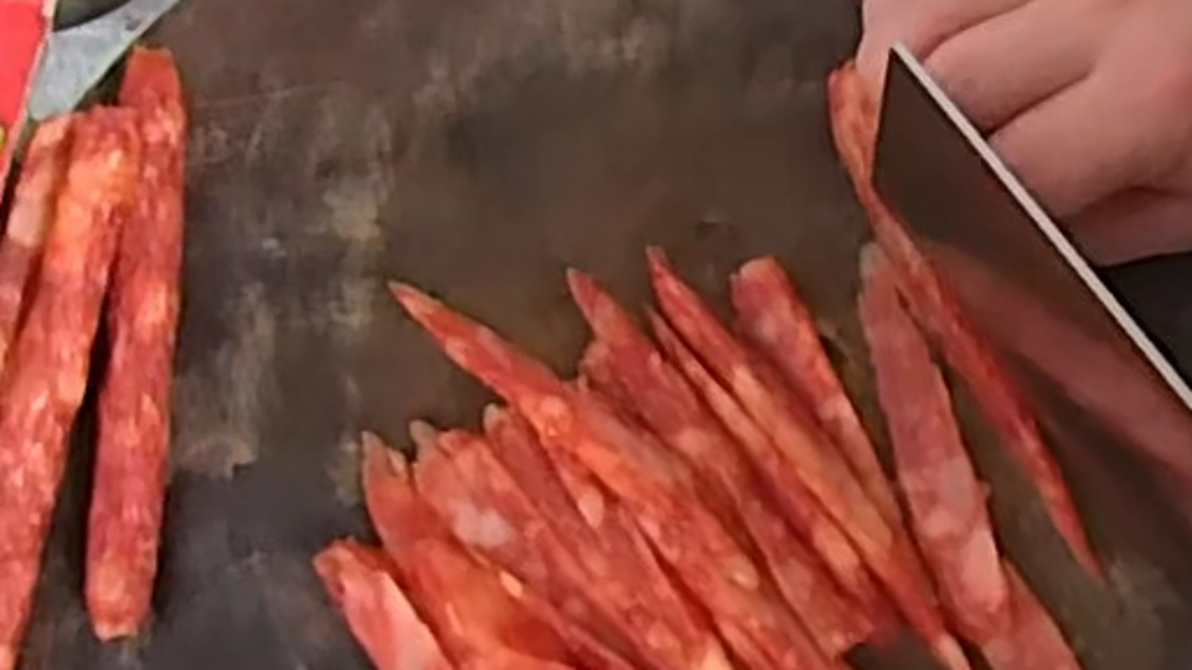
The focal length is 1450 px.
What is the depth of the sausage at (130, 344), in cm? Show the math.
Opposite edges: (160, 51), (119, 641)
Real size: about 15.8 cm
Size in the image = sqrt((160 - 119)^2 + (641 - 51)^2) = 591 px
Depth = focal length * real size / size in the image = 1450 * 15.8 / 591 = 38.8 cm
